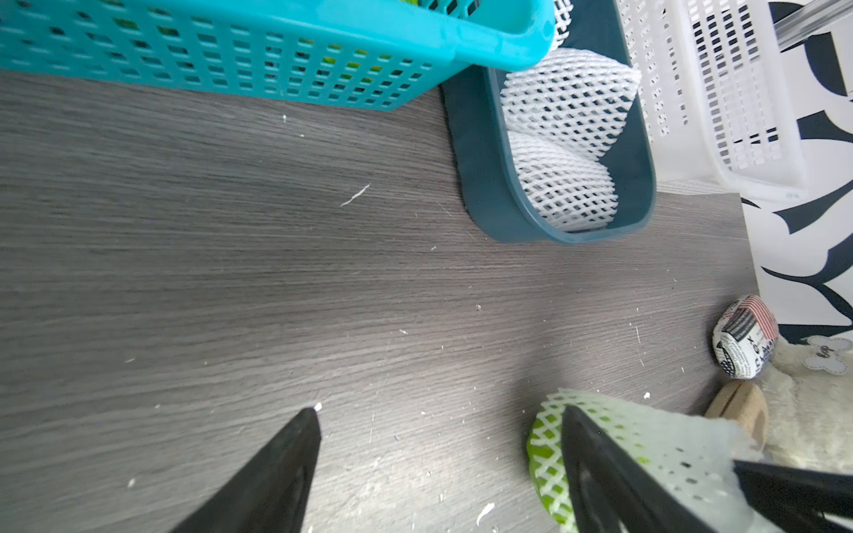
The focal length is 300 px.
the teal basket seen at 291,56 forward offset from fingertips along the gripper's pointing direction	8 cm
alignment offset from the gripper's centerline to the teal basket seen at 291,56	Left by 6 cm, up by 10 cm
